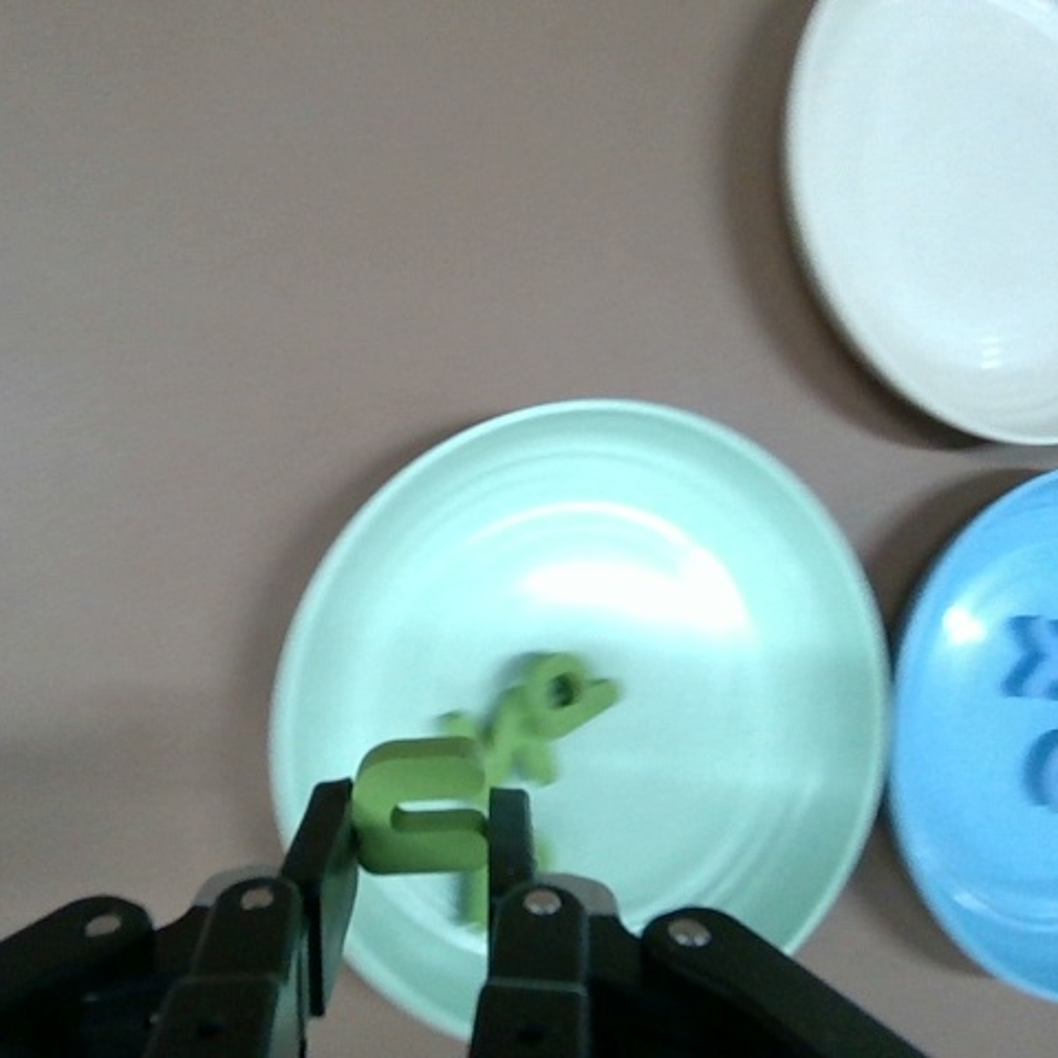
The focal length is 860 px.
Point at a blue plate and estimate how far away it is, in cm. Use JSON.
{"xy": [1032, 688], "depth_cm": 32.0}
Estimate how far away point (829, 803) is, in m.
0.29
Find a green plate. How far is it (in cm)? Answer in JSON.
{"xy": [627, 534], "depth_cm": 28.4}
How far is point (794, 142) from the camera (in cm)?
28.4
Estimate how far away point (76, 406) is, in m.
0.25
